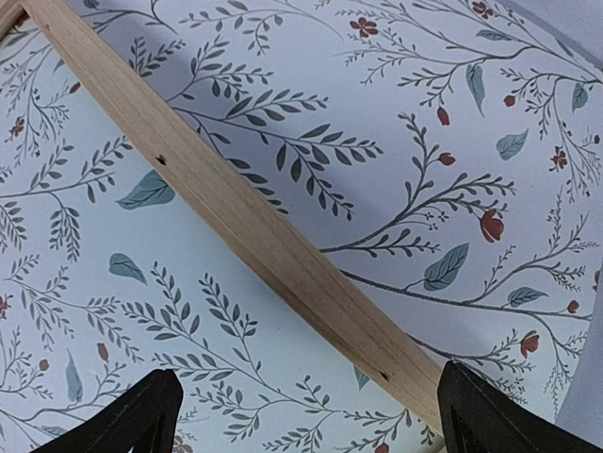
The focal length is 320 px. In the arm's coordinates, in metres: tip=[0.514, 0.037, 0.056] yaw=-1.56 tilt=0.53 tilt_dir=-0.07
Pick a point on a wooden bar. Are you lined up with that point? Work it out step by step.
Wooden bar: pixel (254, 230)
Going straight down, the gripper lands at: (302, 348)
Error right in the image ≈ -0.017 m
Error up in the image ≈ 0.052 m
Image right, in the arm's axes = (cos(yaw), sin(yaw)) = (cos(-1.56), sin(-1.56)) = (0.011, -1.000)
Image up, in the arm's axes = (-sin(yaw), cos(yaw)) = (1.000, 0.011)
Move = error right × image right + error up × image up = -0.017 × (0.011, -1.000) + 0.052 × (1.000, 0.011) = (0.052, 0.018) m
Target = tip + move = (0.514, 0.037) + (0.052, 0.018) = (0.566, 0.055) m
Distance to move = √(0.052² + 0.018²) = 0.055 m
Lined up (within 0.02 m)? 0.055 ≥ 0.02, so no
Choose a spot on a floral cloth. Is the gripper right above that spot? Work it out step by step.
Floral cloth: pixel (421, 134)
Going straight down, the gripper lands at: (302, 348)
Error right in the image ≈ 0.062 m
Error up in the image ≈ 0.100 m
Image right, in the arm's axes = (cos(yaw), sin(yaw)) = (cos(-1.56), sin(-1.56)) = (0.011, -1.000)
Image up, in the arm's axes = (-sin(yaw), cos(yaw)) = (1.000, 0.011)
Move = error right × image right + error up × image up = 0.062 × (0.011, -1.000) + 0.100 × (1.000, 0.011) = (0.101, -0.061) m
Target = tip + move = (0.514, 0.037) + (0.101, -0.061) = (0.615, -0.024) m
Distance to move = √(0.101² + (-0.061)²) = 0.118 m
Lined up (within 0.02 m)? 0.118 ≥ 0.02, so no
